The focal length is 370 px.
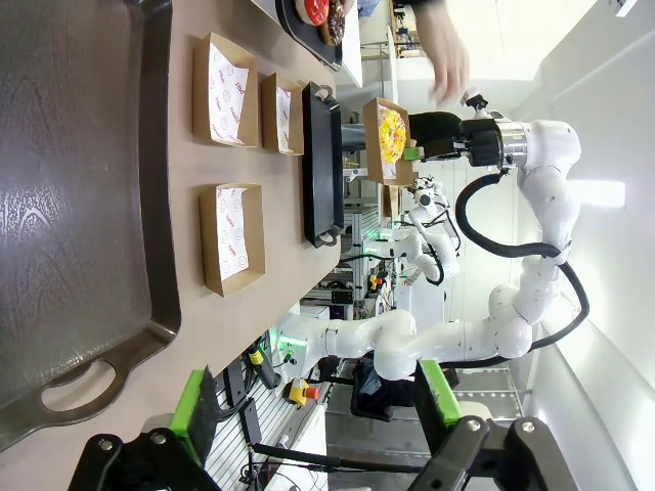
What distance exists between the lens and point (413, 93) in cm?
377.7

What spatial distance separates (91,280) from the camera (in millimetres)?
282

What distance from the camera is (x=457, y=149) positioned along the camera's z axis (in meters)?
0.605

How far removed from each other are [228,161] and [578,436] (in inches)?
133.92

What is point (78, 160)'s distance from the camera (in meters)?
0.260

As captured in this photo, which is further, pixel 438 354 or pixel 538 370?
pixel 538 370

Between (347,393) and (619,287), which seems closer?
(619,287)

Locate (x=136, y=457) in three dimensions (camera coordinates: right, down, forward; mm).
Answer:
(-54, 58, 83)

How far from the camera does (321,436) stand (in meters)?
1.355

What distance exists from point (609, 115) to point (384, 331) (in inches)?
100.19

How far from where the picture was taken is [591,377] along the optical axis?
7.695ft

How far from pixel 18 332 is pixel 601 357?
3221 millimetres

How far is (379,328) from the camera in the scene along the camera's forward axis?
104.1 centimetres

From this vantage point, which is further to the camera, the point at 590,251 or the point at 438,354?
the point at 590,251

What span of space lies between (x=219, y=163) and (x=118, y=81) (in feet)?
0.691

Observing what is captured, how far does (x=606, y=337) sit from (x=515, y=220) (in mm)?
2311

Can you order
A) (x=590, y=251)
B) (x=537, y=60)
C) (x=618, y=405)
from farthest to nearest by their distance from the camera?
(x=537, y=60), (x=590, y=251), (x=618, y=405)

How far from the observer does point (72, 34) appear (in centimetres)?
22.5

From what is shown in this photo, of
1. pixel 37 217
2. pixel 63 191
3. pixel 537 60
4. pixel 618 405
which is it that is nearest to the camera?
pixel 37 217

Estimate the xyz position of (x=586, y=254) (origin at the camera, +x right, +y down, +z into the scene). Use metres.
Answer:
(2.205, 0.032, 2.605)

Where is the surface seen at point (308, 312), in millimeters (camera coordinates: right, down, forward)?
(-125, 424, 2504)

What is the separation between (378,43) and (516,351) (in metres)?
3.706

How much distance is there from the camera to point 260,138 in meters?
0.613
